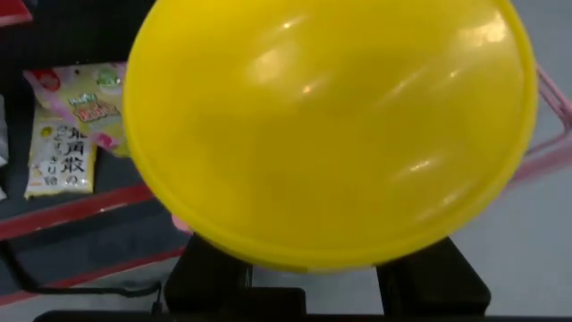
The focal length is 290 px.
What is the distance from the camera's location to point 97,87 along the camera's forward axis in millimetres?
471

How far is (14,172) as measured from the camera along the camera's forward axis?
60.8 centimetres

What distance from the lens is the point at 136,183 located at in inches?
23.24

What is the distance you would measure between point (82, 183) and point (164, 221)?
40.0cm

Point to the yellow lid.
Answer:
(331, 125)

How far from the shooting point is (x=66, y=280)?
0.924 metres

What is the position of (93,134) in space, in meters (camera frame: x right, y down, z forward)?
(-0.347, -0.051, 0.540)

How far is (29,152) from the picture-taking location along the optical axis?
625 millimetres

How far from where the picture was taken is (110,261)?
0.920 meters

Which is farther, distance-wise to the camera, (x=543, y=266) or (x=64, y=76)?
(x=543, y=266)

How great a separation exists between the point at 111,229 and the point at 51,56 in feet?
2.092

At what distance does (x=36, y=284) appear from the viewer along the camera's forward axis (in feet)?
2.989

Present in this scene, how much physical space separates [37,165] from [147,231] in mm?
420

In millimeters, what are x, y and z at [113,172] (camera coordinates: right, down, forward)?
(-342, 20, 597)

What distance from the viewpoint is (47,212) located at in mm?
584

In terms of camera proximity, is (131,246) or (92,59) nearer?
(92,59)

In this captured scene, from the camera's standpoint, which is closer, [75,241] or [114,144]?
[114,144]

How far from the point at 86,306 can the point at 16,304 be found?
0.699 ft
